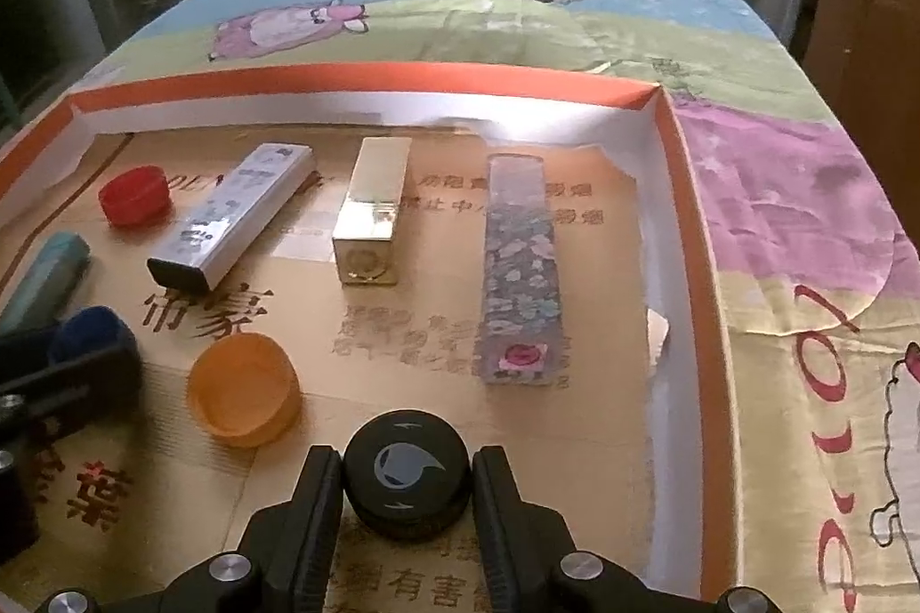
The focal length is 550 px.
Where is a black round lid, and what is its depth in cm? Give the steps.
Position in the image: (403, 467)
Edges: (406, 410), (406, 539)
Span in the image = 539 - 410 = 129 px
Real span ≈ 3.0 cm
Depth = focal length · real span / span in the image = 550 · 3.0 / 129 = 12.8 cm
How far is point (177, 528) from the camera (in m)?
0.128
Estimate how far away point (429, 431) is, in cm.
12.4
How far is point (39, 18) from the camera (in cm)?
191.7
